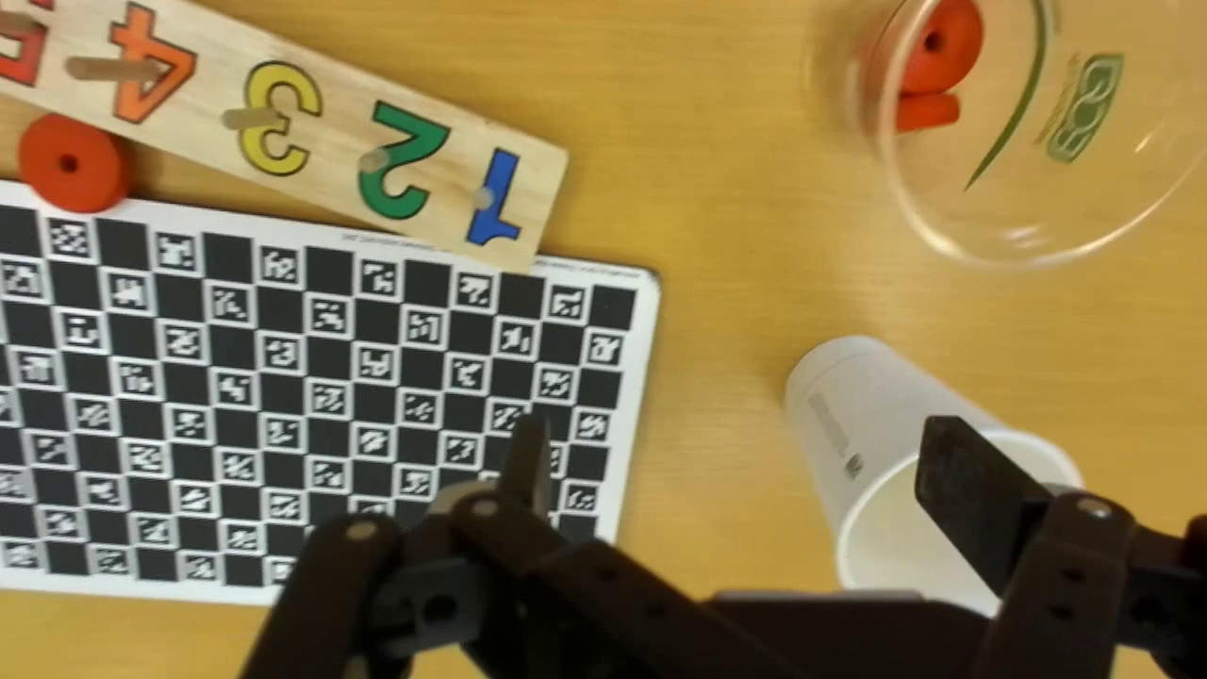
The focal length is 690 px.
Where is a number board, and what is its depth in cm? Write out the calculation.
Pixel: (330, 160)
Opposite edges: (249, 181), (297, 45)
Size in pixels = sqrt((297 - 249)^2 + (181 - 45)^2) = 144 px
True size ≈ 5.4 cm
Distance from the camera = focal length * true size / size in pixels = 690 * 5.4 / 144 = 25.9 cm
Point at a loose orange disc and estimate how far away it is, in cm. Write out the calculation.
Pixel: (95, 185)
Opposite edges: (60, 207), (90, 126)
Size in pixels = sqrt((90 - 60)^2 + (207 - 126)^2) = 86 px
True size ≈ 3.3 cm
Distance from the camera = focal length * true size / size in pixels = 690 * 3.3 / 86 = 26.5 cm
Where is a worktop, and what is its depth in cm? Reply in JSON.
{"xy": [706, 188], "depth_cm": 29.1}
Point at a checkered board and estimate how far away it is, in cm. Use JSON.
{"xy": [282, 405], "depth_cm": 30.9}
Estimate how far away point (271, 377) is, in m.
0.304
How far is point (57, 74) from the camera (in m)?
0.243
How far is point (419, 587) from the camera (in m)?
0.110
